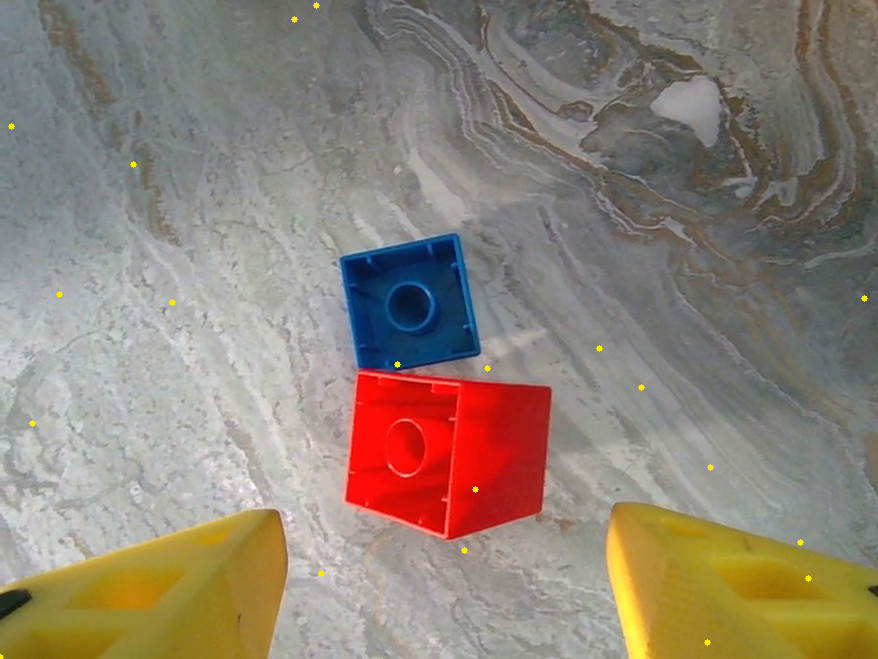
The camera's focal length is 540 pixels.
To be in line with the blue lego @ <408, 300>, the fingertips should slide 1.0 centimeters to the left.
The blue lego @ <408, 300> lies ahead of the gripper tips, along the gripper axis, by 6.5 centimeters.
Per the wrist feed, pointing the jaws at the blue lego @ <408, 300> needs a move up.
